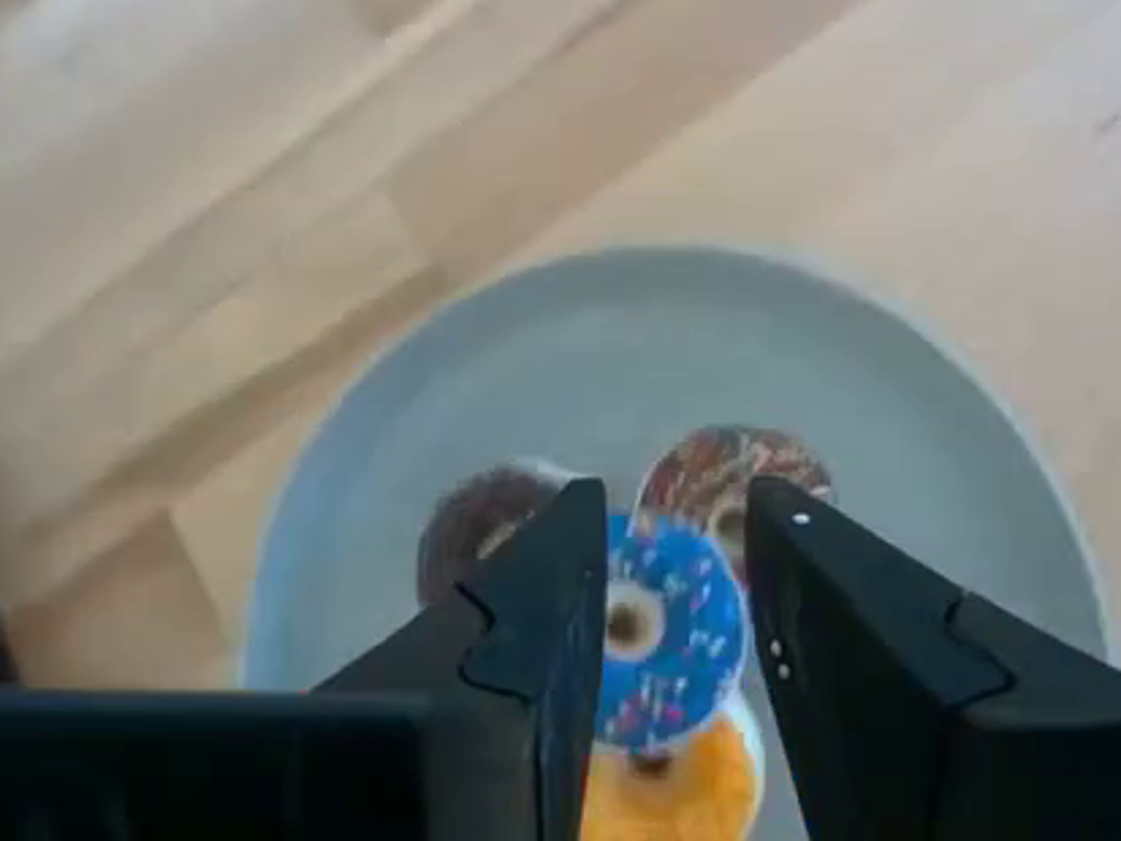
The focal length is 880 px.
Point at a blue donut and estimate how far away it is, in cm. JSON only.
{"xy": [671, 663], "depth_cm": 17.9}
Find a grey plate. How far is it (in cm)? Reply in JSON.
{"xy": [633, 343], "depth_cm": 23.5}
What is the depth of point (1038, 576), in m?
0.201
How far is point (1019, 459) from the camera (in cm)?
20.5
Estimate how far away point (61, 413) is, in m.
0.264
